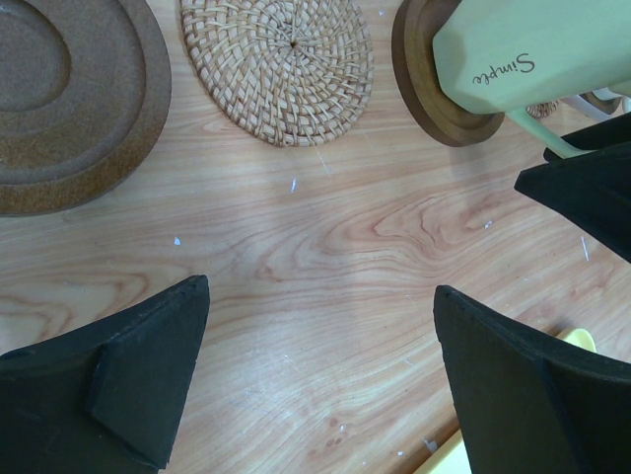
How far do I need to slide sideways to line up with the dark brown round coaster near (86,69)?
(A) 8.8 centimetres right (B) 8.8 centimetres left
B
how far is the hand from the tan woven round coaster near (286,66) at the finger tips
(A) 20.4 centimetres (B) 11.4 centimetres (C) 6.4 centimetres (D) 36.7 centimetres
B
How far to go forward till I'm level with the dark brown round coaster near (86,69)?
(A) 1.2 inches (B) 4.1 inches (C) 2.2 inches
C
